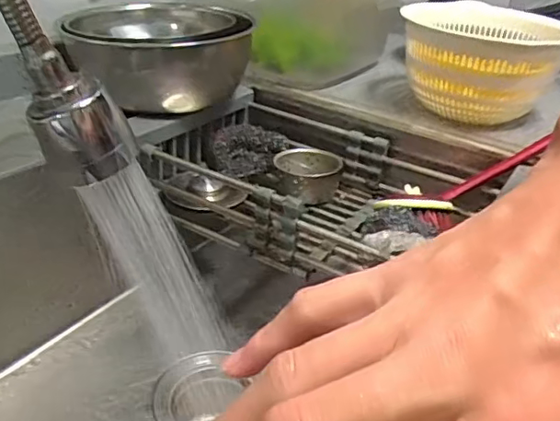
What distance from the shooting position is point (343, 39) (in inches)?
30.39

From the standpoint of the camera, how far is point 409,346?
16.9cm

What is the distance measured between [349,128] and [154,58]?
227mm

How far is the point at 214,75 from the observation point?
621 mm

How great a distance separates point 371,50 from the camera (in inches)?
31.66

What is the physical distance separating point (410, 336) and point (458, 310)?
16 millimetres

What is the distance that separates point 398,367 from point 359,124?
499 millimetres

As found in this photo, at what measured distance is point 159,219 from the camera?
37.2cm

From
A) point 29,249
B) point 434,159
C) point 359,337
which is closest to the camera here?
point 359,337

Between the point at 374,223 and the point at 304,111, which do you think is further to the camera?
the point at 304,111

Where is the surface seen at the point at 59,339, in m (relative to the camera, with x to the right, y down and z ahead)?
(-0.213, 0.124, 0.558)

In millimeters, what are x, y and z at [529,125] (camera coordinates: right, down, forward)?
(279, -95, 641)

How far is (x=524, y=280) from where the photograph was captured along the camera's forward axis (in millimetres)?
166

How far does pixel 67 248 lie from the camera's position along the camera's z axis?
1.761 feet

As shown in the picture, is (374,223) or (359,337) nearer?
(359,337)

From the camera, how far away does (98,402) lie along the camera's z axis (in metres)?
0.508

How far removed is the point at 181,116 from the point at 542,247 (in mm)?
466

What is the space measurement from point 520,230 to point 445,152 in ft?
1.472

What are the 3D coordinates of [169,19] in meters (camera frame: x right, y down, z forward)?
(-0.129, -0.223, 0.672)

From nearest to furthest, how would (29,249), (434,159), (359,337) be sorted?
(359,337)
(29,249)
(434,159)

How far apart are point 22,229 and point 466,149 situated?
436 mm

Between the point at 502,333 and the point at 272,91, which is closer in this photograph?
the point at 502,333

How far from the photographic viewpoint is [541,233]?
0.571ft
